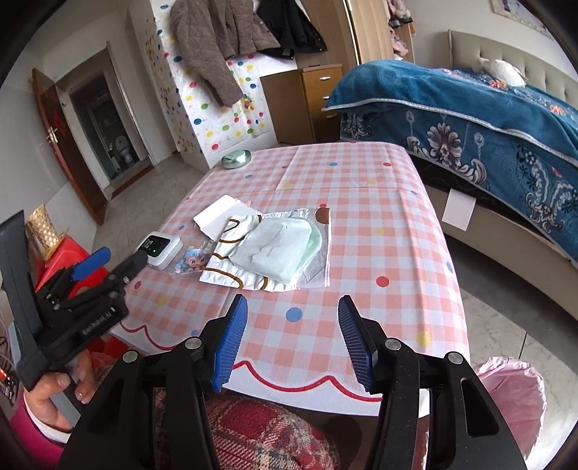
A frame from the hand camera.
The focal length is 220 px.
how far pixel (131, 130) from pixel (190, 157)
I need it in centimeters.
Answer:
Around 259.6 cm, point to point.
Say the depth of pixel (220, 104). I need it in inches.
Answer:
Around 46.9 in.
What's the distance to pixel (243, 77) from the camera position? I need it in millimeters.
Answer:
Close to 1231 mm.
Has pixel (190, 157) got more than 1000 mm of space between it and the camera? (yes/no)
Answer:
Yes.
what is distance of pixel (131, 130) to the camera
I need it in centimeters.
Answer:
Depth: 277.9 cm.
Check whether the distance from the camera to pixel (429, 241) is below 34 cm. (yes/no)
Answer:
Yes.
